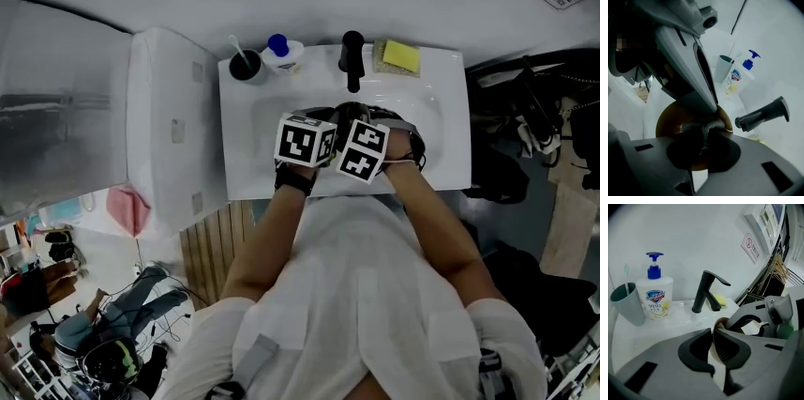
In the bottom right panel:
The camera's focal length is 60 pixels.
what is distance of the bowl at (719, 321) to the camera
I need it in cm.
It's 12.8 centimeters away.

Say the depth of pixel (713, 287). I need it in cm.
Estimated at 33.5 centimeters.

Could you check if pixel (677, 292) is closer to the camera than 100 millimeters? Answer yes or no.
No

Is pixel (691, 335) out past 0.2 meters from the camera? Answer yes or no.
No

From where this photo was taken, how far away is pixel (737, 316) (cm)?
That's 10.4 centimeters.

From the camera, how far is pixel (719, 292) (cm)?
38.6 centimeters.

